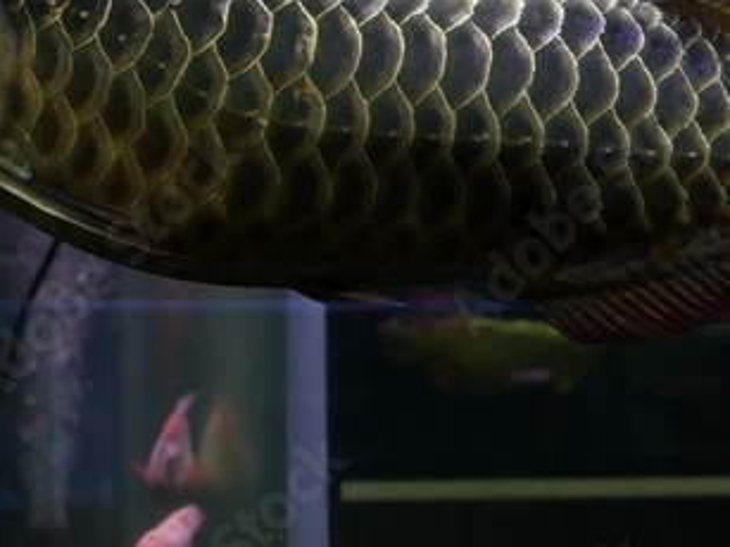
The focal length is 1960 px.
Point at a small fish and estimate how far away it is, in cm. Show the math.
Pixel: (488, 353)
Edge pixels: (381, 338), (593, 365)
Size in pixels = sqrt((593 - 381)^2 + (365 - 338)^2) = 214 px
Actual size ≈ 13.0 cm
Depth = focal length * actual size / size in pixels = 1960 * 13.0 / 214 = 119.1 cm
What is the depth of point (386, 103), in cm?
86.2
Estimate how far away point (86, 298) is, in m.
1.203
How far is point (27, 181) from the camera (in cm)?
85.0
